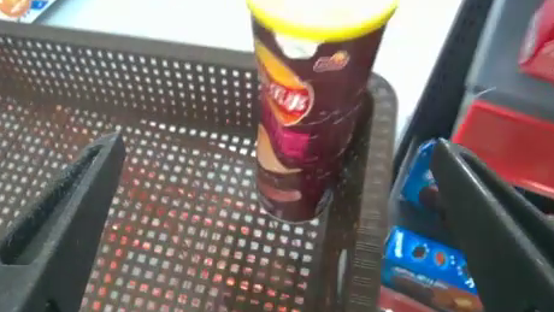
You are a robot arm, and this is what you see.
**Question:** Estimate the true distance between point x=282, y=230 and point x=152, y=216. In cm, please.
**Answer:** 11.7 centimetres

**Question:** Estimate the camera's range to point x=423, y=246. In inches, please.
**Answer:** 20.8 inches

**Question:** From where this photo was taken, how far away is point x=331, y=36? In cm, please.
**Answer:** 16.3 centimetres

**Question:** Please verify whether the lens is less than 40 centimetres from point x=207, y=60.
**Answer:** yes

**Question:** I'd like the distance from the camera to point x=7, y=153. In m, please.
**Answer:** 0.380 metres

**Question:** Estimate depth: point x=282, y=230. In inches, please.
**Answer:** 13.2 inches

